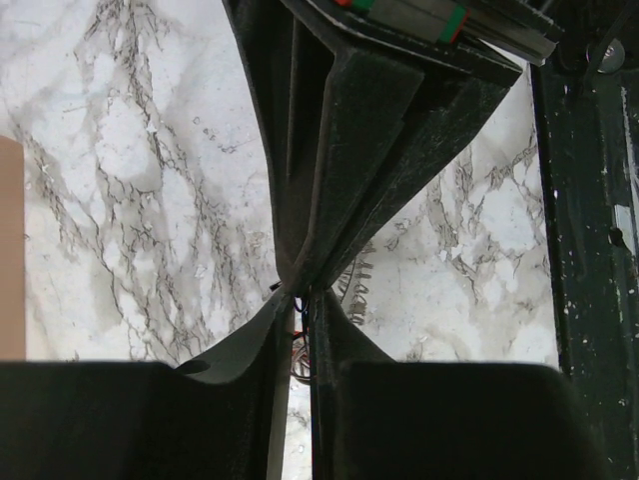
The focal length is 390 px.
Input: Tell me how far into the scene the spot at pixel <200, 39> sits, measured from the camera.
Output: I'd estimate 31.7 centimeters.
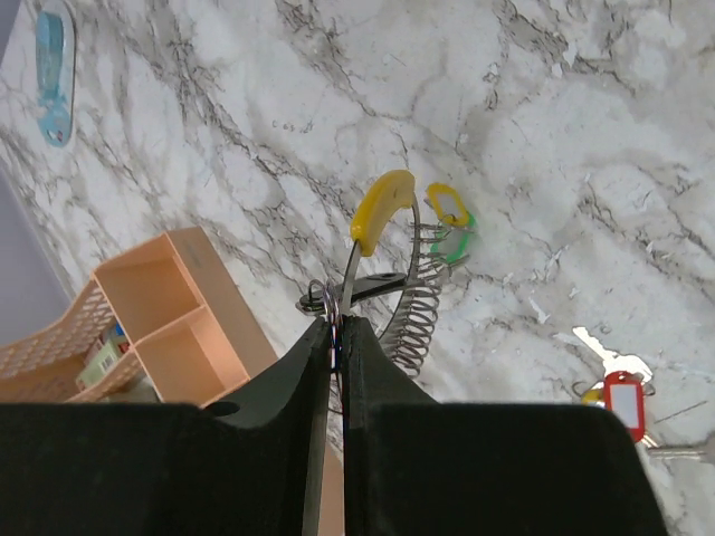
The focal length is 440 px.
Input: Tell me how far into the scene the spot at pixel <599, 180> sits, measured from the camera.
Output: I'd estimate 26.3 centimeters.
